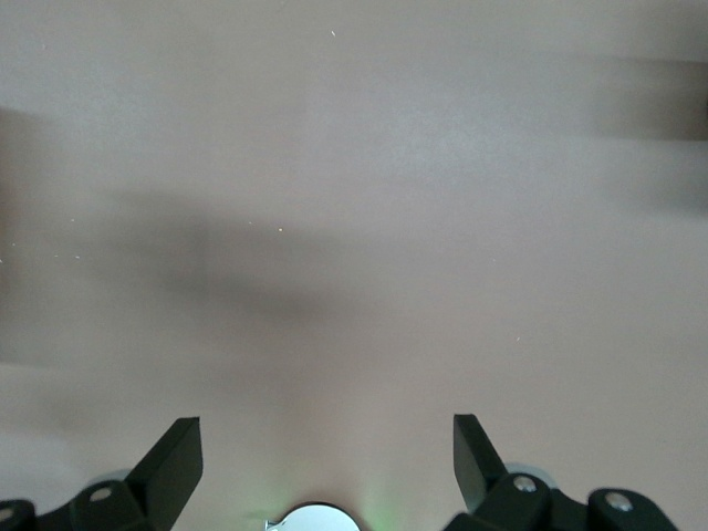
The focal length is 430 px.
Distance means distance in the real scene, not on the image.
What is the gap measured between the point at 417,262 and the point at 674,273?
0.377m

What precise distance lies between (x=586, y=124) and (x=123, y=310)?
0.731 meters

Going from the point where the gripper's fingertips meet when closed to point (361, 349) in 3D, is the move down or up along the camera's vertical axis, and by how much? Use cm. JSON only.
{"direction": "down", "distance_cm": 6.6}

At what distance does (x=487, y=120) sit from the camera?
0.586m

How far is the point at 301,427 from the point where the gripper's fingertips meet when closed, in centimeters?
57.2

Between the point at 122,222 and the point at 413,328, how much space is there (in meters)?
0.462

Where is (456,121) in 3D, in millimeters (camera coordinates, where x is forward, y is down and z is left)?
(588, -201, -137)

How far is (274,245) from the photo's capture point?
63.1cm

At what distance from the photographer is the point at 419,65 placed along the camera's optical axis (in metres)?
0.575

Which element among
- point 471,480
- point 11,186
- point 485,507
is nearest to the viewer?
point 485,507

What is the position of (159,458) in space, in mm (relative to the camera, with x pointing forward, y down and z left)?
(121, 54, 56)

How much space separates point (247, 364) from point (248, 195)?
26.3 cm

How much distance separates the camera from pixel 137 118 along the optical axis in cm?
59.9

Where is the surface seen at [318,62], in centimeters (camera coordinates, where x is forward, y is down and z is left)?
(57.8, -27.8, 5.2)

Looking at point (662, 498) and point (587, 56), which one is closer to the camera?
point (587, 56)

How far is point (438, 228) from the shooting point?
0.619m

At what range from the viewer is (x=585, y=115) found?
58.1 centimetres

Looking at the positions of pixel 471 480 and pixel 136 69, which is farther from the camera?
pixel 136 69

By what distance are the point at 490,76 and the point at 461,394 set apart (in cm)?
46.8

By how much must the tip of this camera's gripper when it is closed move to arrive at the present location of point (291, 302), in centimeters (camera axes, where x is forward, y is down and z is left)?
(48.5, -0.6, 8.8)

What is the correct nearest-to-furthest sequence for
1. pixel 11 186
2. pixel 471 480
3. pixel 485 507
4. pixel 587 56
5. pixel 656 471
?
pixel 485 507
pixel 471 480
pixel 587 56
pixel 11 186
pixel 656 471

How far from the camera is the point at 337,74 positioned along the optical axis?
0.580 m

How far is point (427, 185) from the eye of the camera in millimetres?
607

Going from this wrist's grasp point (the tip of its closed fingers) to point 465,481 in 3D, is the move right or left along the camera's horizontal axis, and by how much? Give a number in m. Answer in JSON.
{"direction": "right", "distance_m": 0.044}

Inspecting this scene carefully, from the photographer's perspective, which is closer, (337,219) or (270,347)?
(337,219)

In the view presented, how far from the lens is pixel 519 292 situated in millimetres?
635

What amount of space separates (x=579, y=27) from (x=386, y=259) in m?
0.401
